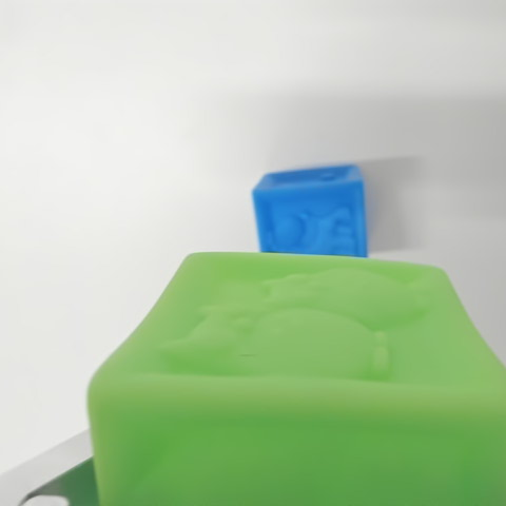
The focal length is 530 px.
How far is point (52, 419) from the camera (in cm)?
35.1
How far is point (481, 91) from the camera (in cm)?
29.1
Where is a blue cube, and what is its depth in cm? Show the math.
Pixel: (310, 213)
Edges: (256, 217), (364, 210)
Span in the image = √((364 - 256)² + (217 - 210)²) = 108 px
Actual span ≈ 5.2 cm
Depth = focal length × actual span / span in the image = 530 × 5.2 / 108 = 25.5 cm
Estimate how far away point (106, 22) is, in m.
0.284
